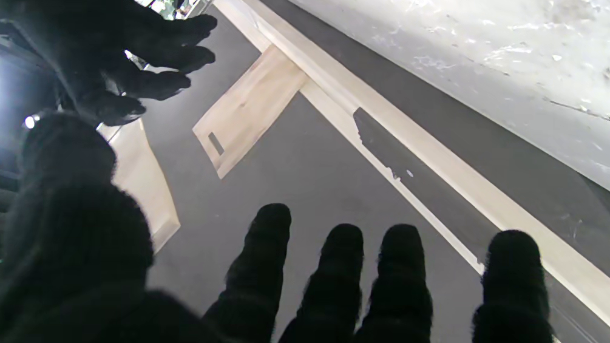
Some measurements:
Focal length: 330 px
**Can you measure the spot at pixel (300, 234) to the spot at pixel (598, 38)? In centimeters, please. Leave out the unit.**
45.4

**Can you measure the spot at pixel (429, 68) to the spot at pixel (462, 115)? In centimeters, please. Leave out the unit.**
8.6

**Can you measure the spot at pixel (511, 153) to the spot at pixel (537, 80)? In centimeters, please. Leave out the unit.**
16.9

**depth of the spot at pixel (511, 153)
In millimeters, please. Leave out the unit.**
459

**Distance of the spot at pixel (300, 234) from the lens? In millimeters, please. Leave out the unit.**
584

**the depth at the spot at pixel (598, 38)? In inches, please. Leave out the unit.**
8.8

